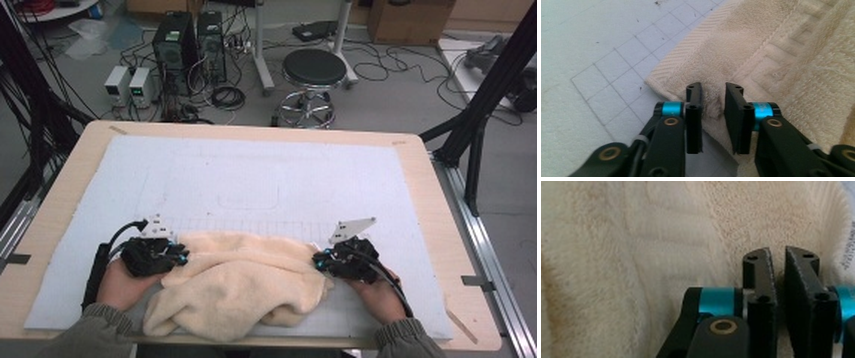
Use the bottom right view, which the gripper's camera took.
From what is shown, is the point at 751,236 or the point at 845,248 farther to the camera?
the point at 751,236

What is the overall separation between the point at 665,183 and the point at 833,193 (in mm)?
67

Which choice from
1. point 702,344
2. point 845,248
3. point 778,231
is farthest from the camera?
point 778,231

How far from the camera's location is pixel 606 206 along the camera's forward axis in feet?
0.413

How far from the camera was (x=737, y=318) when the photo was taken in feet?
0.236

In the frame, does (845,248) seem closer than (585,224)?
Yes

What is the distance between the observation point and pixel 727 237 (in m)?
0.118

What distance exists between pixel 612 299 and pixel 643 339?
0.017 m

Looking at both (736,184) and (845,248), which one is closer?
(845,248)

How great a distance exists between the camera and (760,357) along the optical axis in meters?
0.078

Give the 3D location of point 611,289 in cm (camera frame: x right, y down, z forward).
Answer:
(-2.8, 0.6, 11.0)

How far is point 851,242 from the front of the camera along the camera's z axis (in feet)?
0.303

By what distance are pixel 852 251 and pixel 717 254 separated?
4.7 cm

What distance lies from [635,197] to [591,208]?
0.017 m

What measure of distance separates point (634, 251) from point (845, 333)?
8.0 centimetres

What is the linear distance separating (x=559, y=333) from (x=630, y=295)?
25 mm

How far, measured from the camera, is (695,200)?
0.423ft

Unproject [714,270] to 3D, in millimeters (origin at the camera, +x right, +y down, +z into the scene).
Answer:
(6, 0, 115)

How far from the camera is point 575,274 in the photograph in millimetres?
114

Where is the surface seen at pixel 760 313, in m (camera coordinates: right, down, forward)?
(0.015, 0.010, 0.076)

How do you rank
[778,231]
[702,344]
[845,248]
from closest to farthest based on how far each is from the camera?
[702,344] < [845,248] < [778,231]

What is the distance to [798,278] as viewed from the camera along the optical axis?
85 millimetres

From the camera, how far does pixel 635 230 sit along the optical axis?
0.408ft
